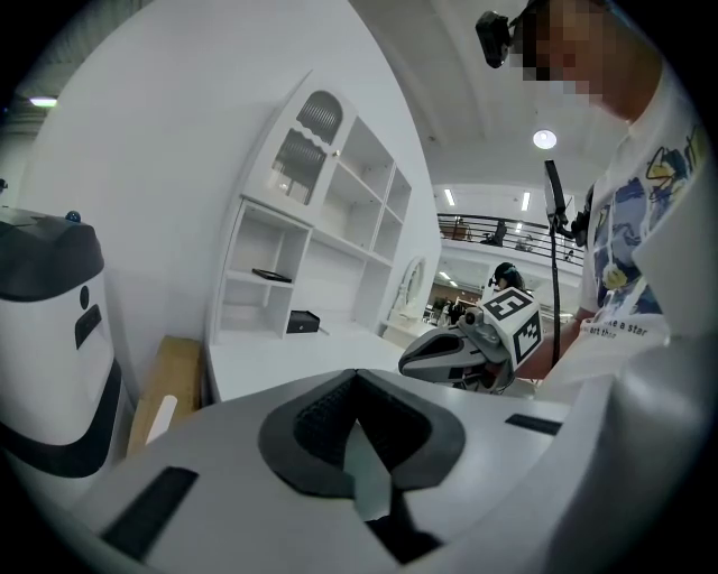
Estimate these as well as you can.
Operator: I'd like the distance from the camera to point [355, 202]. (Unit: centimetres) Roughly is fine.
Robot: 99
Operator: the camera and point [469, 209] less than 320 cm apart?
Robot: nope
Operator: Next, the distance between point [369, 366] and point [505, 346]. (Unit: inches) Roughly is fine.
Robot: 24
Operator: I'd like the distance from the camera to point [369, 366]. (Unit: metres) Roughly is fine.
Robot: 0.69
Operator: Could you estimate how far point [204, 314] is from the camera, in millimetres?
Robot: 584
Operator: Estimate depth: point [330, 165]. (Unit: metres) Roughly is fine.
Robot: 0.59
